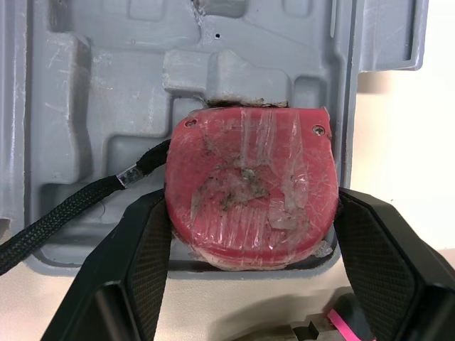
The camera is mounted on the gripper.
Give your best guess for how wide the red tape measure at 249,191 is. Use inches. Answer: That'd be about 2.2 in.
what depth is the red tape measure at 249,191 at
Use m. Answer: The camera is 0.085 m from the red tape measure at 249,191.
